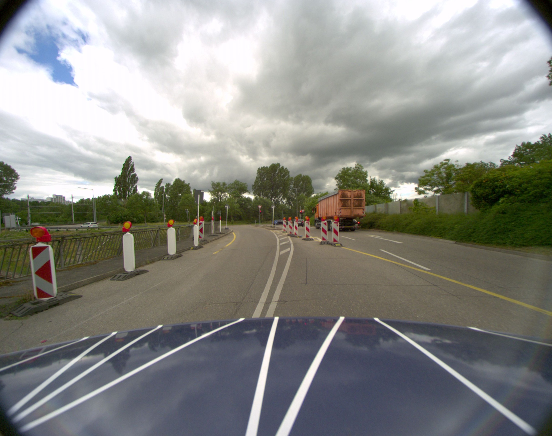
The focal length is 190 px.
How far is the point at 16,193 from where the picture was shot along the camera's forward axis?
2974 inches

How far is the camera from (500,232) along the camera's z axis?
7452 mm

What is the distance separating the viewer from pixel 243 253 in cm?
892

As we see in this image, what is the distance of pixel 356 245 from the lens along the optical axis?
11.0 m

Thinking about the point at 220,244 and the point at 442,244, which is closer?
the point at 442,244

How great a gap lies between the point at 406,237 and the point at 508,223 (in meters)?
5.55

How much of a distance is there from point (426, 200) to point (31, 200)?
113 m

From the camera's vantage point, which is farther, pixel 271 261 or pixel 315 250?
pixel 315 250

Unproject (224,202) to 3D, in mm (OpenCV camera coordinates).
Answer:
(-18115, -5953, 66980)

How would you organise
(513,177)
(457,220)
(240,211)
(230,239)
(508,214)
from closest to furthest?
(508,214), (513,177), (457,220), (230,239), (240,211)

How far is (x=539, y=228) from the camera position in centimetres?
670

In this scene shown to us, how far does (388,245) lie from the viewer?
35.5 feet

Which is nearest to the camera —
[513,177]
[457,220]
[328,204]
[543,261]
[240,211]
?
[543,261]

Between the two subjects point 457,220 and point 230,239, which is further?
point 230,239

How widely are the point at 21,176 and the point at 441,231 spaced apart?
12503 centimetres

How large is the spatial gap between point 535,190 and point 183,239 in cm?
1737

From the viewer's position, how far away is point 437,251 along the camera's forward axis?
8.64m

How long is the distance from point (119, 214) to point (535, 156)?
3607 inches

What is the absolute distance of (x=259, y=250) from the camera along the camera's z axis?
955 cm

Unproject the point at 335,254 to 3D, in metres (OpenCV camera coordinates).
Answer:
(2.64, 1.54, 8.83)

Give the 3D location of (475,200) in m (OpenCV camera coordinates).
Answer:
(9.23, -0.94, 9.04)

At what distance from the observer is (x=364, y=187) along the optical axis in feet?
139

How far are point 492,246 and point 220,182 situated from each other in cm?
7308
